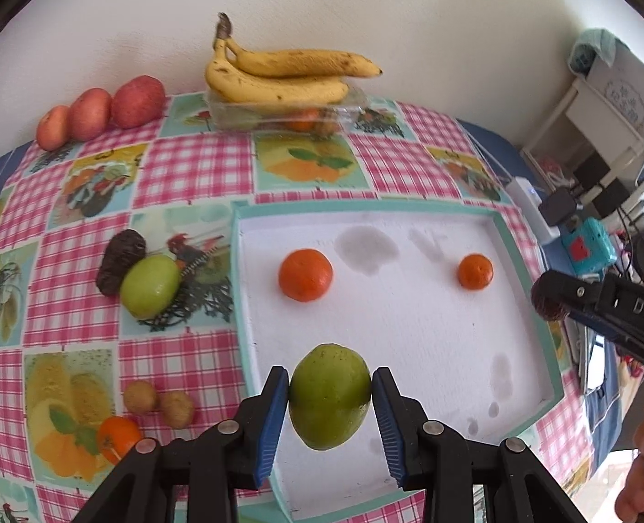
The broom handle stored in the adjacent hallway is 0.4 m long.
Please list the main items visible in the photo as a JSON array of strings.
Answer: ["bananas", "clear plastic container", "red and pink round fruits", "green oval fruits", "dark brown wrinkled object", "small orange fruits", "small round brown objects", "white tray with a green rim", "checkered tablecloth", "black gripper"]
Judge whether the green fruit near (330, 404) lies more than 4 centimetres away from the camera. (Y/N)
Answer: Y.
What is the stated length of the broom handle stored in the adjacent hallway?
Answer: The stated length of the broom handle is 0.4 m.
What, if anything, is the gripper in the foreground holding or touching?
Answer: The gripper appears to be holding a green oval fruit between its two jaws.
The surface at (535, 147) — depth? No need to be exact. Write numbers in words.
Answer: Fifty centimetres.
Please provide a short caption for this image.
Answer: Robot gripper above fruit on a checkered tablecloth
